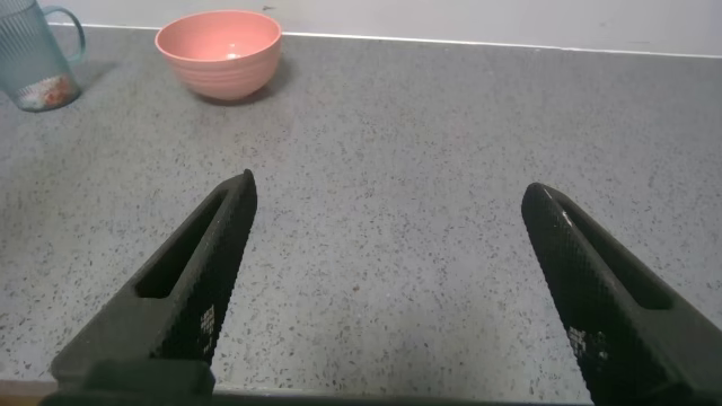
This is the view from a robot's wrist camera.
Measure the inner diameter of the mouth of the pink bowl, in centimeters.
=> 14
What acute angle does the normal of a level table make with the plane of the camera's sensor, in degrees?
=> 47
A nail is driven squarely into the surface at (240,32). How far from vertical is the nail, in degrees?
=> 62
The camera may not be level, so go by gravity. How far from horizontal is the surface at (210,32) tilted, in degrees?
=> 68
